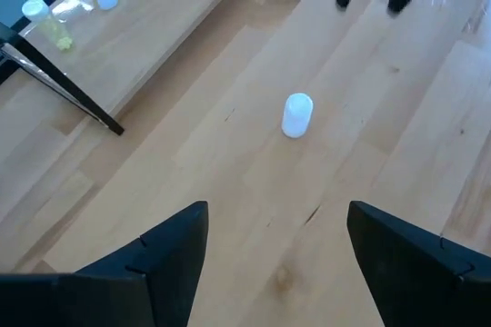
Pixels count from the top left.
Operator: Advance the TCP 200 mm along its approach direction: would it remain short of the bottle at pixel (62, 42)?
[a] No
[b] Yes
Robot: [b]
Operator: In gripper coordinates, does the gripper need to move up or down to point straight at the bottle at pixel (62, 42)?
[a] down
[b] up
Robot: [b]
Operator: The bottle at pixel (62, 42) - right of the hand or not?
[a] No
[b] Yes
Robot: [a]
